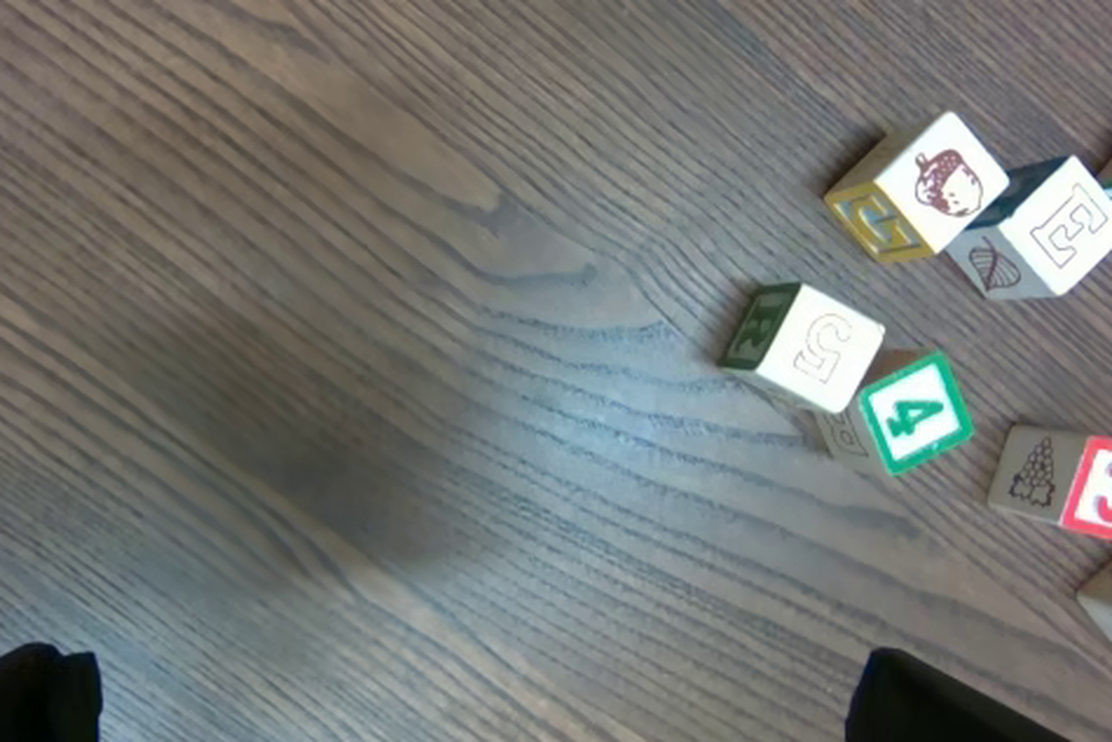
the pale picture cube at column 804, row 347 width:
3.9 cm
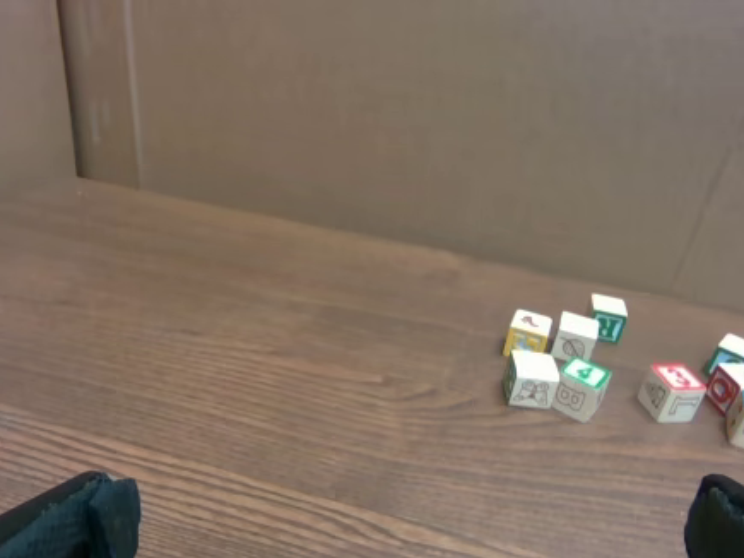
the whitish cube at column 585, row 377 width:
2.9 cm
